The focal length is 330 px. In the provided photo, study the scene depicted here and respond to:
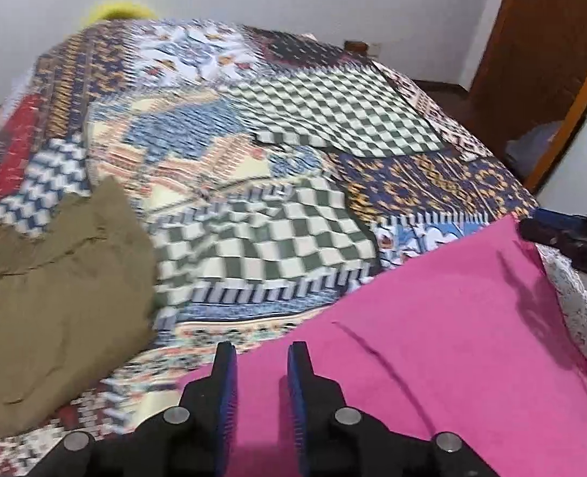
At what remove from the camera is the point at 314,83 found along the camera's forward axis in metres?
0.447

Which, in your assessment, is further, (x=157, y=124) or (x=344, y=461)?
(x=157, y=124)

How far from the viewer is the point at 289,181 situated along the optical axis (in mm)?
289

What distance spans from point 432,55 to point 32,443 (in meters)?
2.308

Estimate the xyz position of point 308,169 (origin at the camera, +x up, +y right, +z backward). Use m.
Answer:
(0.064, 0.014, -0.302)

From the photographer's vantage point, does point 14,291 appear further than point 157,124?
No

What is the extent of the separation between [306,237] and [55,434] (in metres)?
0.224

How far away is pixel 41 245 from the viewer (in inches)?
9.13

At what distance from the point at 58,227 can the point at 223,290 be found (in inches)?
6.64

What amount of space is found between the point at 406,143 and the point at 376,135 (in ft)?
0.134

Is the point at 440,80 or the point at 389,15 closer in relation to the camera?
the point at 389,15

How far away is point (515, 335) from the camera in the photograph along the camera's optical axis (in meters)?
0.209

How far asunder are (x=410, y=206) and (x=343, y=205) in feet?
0.236

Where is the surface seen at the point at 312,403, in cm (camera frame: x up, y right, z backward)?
(-4.5, 0.6, -8.4)

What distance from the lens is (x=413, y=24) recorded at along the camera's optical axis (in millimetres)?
1497

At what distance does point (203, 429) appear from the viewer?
2.78 inches

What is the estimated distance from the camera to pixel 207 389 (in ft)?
0.286

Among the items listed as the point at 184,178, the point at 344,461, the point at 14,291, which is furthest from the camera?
the point at 184,178

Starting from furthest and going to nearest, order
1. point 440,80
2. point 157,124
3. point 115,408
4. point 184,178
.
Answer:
point 440,80 > point 157,124 > point 184,178 > point 115,408

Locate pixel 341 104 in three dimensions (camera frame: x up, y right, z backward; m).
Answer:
(0.183, 0.068, -0.427)

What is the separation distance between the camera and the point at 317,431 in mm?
73

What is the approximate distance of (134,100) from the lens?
372mm

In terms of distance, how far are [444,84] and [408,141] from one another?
203.4 centimetres
